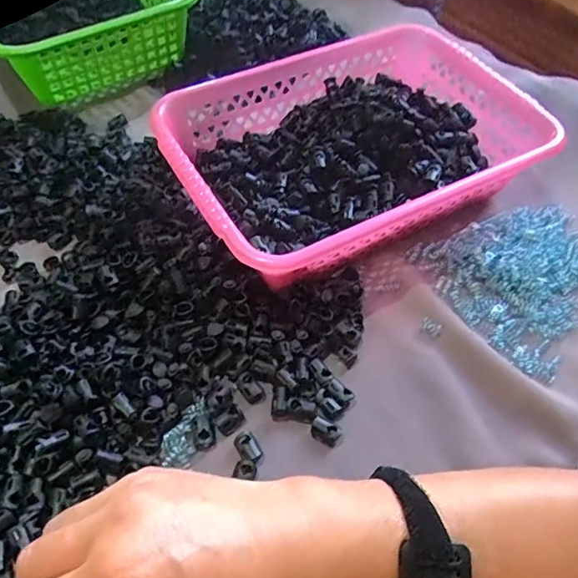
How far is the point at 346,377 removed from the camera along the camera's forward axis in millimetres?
375

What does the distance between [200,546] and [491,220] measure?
377 millimetres

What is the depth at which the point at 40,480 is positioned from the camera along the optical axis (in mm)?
321

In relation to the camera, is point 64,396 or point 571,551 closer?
point 571,551

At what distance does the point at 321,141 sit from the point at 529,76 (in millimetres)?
293

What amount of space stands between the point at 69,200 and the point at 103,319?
130 mm

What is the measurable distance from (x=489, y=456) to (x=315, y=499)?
15.7 cm

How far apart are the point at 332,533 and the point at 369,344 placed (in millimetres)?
179

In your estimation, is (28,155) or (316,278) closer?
(316,278)

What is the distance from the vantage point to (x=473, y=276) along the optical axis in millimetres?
430

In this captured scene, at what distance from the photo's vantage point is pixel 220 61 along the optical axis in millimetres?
561

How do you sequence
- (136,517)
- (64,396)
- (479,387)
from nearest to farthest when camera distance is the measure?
1. (136,517)
2. (64,396)
3. (479,387)

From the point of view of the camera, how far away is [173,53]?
57.1 cm

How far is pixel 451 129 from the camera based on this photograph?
0.484 metres

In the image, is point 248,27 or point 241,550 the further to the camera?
point 248,27

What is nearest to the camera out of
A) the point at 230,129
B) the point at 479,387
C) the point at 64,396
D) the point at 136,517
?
the point at 136,517

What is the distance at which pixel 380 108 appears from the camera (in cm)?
48.4

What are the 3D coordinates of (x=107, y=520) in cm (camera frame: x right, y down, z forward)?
(-7.4, 9.4, 20.7)

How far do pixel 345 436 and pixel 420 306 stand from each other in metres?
0.127

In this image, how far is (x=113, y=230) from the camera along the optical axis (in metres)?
0.411

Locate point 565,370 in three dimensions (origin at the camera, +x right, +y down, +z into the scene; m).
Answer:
(0.208, 0.061, 0.385)

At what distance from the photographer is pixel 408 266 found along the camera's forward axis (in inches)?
17.28

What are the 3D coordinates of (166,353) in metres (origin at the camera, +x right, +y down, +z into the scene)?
(-0.089, 0.047, 0.371)
